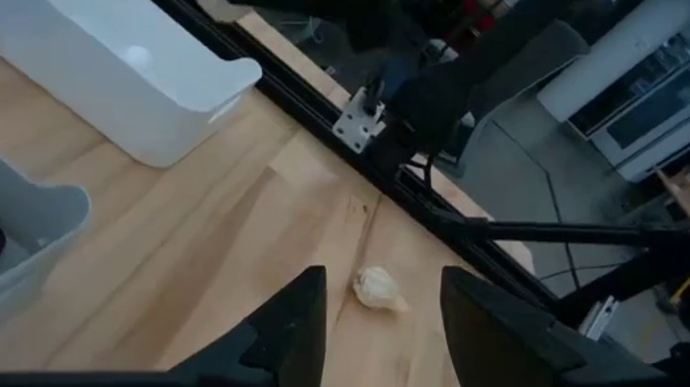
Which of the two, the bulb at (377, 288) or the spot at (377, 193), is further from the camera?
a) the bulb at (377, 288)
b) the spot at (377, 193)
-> b
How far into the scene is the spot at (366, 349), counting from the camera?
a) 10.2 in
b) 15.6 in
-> b
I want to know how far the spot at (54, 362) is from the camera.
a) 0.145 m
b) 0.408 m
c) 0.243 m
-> c
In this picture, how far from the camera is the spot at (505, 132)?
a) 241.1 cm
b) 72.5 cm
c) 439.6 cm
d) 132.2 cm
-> c
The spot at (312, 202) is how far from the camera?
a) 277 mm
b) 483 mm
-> b
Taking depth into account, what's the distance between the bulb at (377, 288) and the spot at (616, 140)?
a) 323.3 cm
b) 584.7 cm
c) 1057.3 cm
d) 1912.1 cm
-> b
